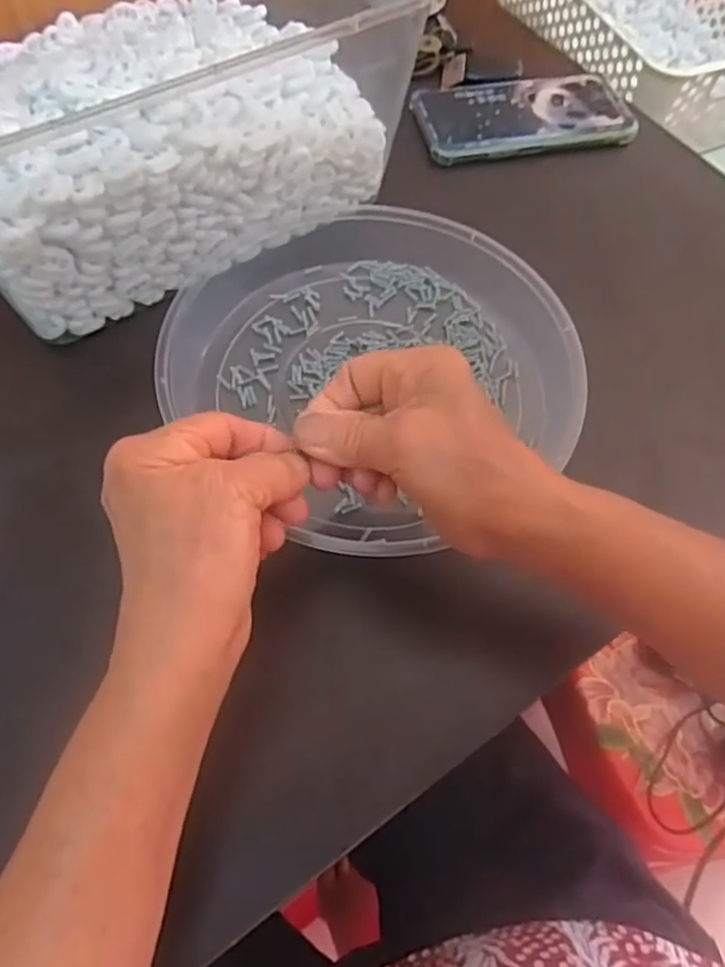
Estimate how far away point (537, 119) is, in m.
0.516
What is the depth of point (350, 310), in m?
0.374
